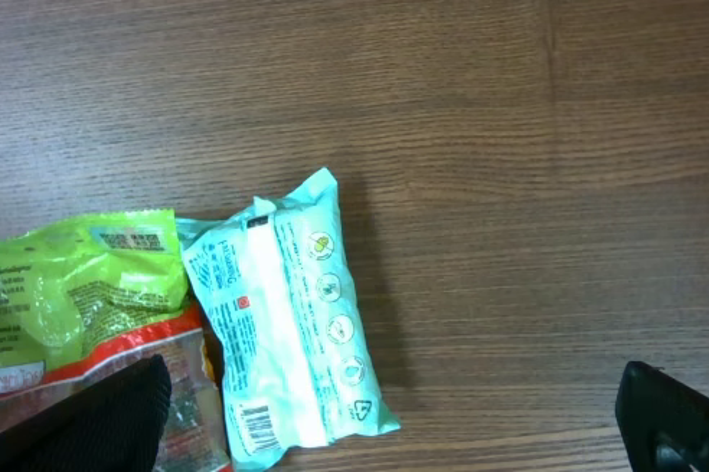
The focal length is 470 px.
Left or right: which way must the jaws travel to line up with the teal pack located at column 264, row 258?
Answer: left
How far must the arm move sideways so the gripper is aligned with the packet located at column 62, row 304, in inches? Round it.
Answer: left: 6
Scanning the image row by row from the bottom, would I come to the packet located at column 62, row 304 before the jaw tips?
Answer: no
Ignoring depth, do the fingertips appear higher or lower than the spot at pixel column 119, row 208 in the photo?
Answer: lower
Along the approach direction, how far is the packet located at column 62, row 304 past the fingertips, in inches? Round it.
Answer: 4
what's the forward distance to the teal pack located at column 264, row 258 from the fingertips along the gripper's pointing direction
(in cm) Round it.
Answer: 11
